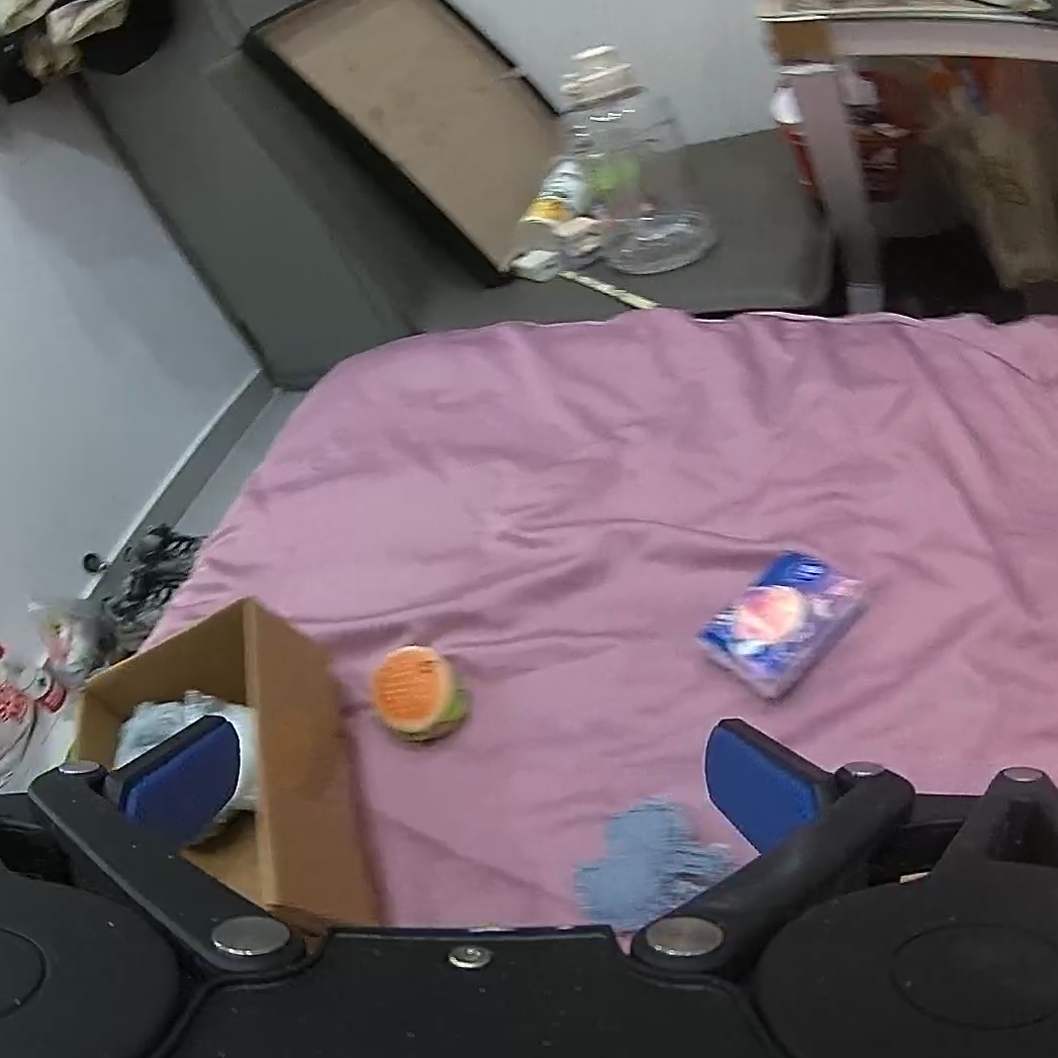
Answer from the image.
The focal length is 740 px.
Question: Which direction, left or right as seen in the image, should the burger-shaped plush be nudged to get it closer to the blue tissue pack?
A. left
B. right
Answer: B.

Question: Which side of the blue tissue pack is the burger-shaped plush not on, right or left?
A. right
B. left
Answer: A.

